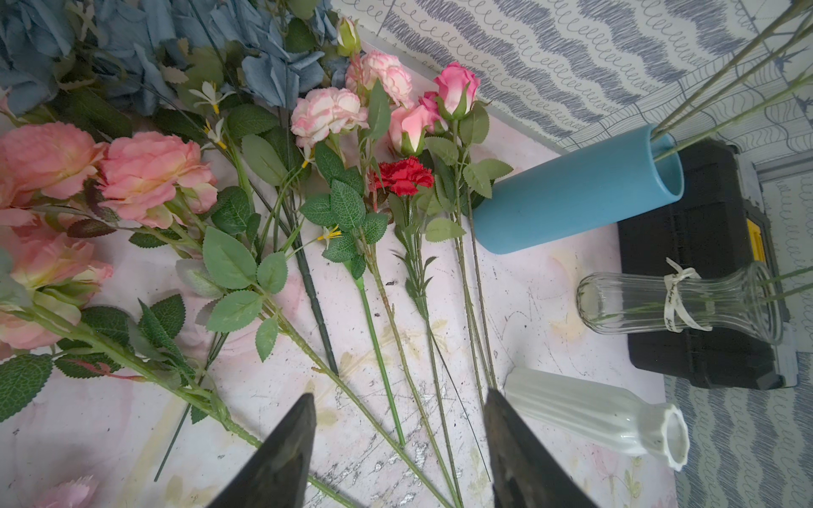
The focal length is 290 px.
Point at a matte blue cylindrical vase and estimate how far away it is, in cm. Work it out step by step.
Position in the image: (602, 184)
Edge pixels: (563, 155), (588, 229)
Size in pixels = sqrt((588 - 563)^2 + (229 - 155)^2) = 78 px
Real size ≈ 8.0 cm
Depth = focal length * real size / size in pixels = 290 * 8.0 / 78 = 29.7 cm
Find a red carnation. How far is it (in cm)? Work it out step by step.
Position in the image: (405, 173)
Edge pixels: (374, 183), (430, 172)
Size in pixels = sqrt((430 - 374)^2 + (183 - 172)^2) = 57 px
Real size ≈ 6.2 cm
Depth = focal length * real size / size in pixels = 290 * 6.2 / 57 = 31.5 cm
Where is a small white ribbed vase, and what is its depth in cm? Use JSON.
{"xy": [597, 409], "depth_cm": 29.8}
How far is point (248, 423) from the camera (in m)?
0.256
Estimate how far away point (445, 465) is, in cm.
34.3
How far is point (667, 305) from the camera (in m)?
0.408
